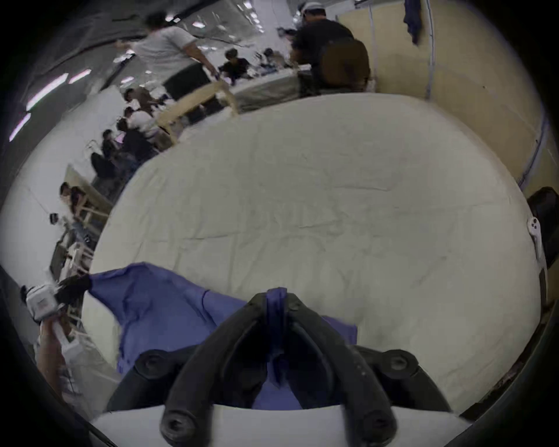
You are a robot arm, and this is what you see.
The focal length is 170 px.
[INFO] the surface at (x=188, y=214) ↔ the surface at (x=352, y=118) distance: 0.641 m.
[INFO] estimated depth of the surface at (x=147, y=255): 0.388 m.
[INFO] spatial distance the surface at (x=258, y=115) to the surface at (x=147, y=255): 0.773 m.
